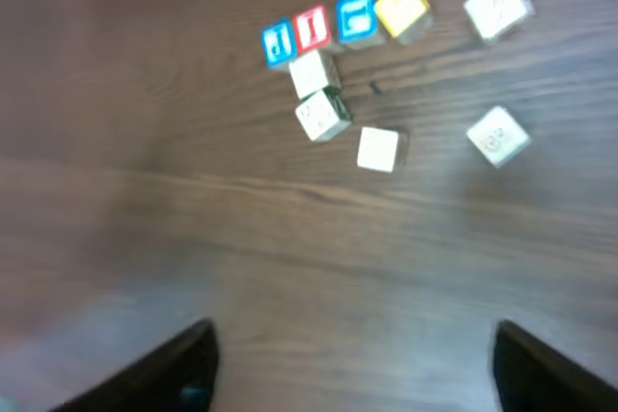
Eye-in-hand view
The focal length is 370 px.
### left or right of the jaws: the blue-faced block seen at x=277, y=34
left

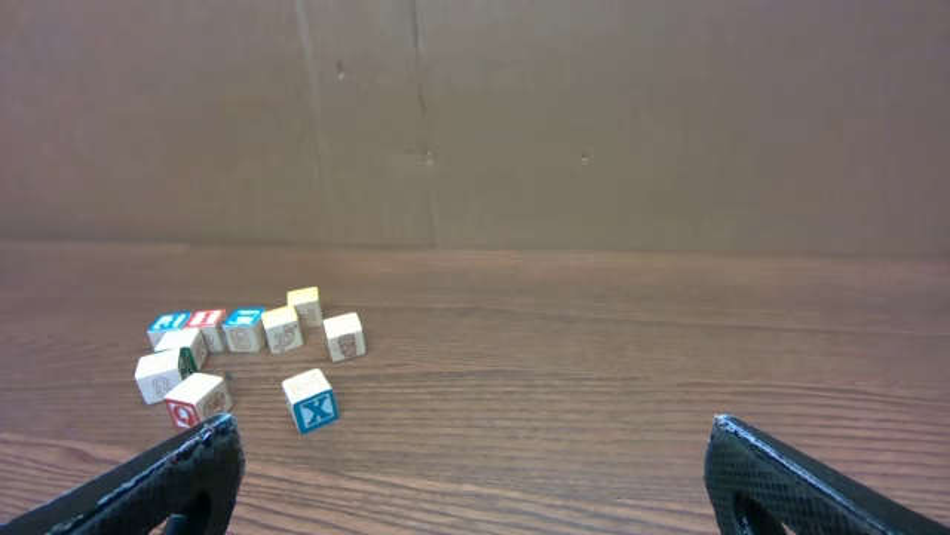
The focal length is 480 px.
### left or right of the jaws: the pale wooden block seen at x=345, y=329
left

